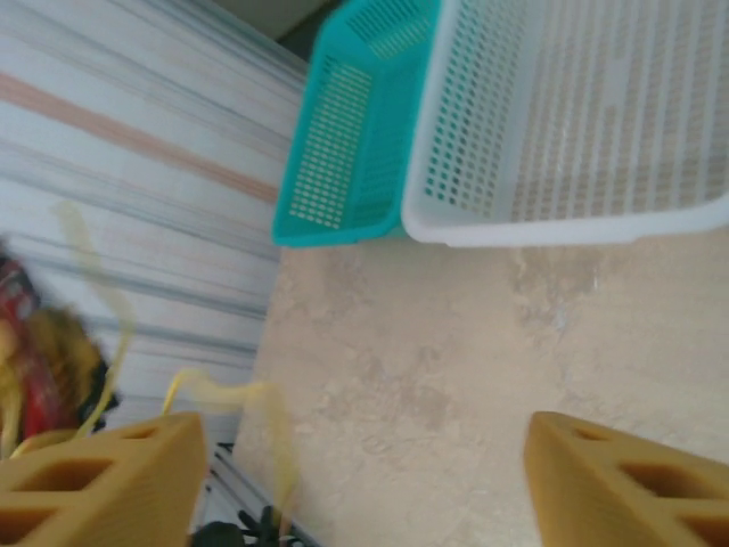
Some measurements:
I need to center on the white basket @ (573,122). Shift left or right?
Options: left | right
right
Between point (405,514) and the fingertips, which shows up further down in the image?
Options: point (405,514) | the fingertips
point (405,514)
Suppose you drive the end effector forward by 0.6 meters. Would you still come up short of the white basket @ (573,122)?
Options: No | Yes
No
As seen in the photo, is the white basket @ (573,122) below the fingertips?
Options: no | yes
no
